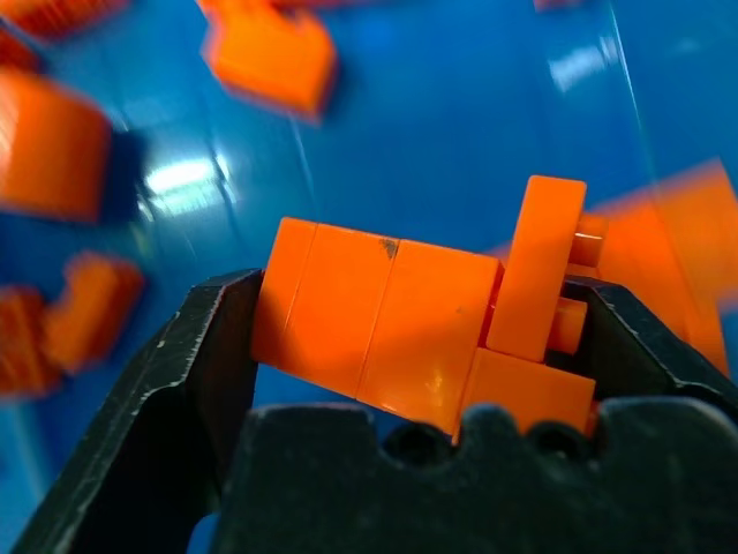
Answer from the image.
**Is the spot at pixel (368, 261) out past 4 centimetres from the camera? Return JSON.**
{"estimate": true}

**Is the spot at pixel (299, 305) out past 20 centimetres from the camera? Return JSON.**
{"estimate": false}

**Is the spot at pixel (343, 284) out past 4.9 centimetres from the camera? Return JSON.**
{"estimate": true}

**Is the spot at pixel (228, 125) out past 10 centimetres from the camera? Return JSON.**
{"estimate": true}

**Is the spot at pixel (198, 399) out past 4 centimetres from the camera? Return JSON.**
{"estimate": true}

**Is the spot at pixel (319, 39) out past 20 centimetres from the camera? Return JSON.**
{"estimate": false}

